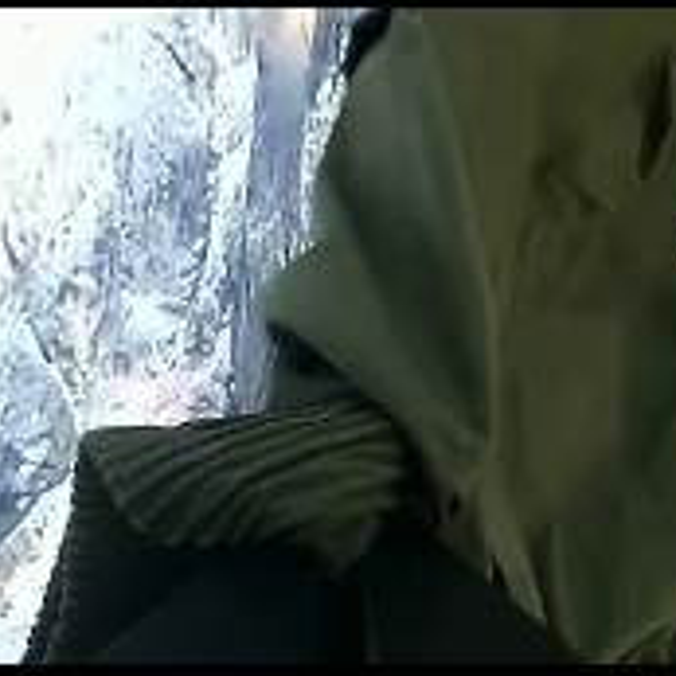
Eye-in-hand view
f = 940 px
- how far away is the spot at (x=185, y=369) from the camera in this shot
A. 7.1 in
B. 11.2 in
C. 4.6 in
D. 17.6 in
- B
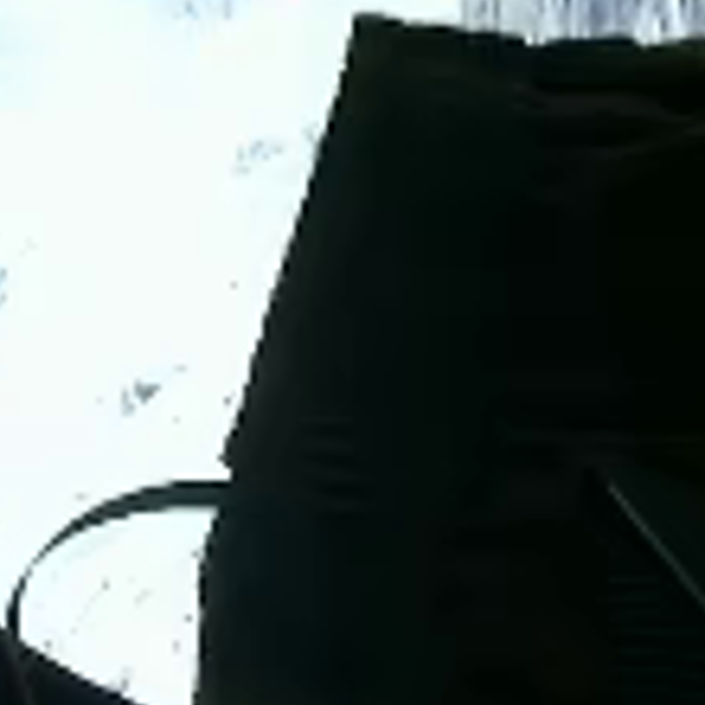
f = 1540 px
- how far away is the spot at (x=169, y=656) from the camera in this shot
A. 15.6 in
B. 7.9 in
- A
